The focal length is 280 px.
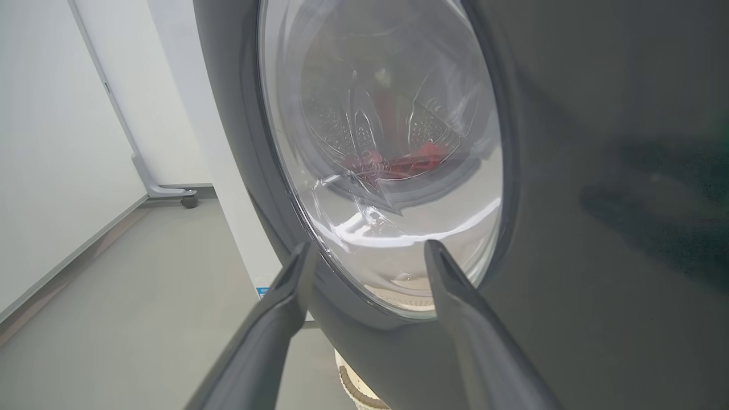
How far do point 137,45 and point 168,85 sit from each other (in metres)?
0.130

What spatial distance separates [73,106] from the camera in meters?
0.756

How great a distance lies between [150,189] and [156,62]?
0.465 m

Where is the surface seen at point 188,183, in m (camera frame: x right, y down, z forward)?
(-0.667, -0.130, 1.039)

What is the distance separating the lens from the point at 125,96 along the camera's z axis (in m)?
0.877

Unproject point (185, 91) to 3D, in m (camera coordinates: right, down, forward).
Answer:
(-0.227, -0.159, 0.343)

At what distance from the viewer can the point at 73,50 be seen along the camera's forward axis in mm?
740

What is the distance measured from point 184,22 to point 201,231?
0.735 metres

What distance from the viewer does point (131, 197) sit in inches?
38.67

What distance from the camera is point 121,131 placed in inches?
36.33

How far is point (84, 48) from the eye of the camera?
77.0 cm

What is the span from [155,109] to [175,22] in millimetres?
782

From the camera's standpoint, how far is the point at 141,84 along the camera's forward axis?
0.855 meters

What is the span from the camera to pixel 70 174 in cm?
76.1

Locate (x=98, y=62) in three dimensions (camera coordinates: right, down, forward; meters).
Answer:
(-0.832, -0.484, 0.814)

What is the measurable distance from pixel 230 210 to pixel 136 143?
83.8cm

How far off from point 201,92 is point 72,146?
0.769 m

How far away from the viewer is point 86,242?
31.96 inches
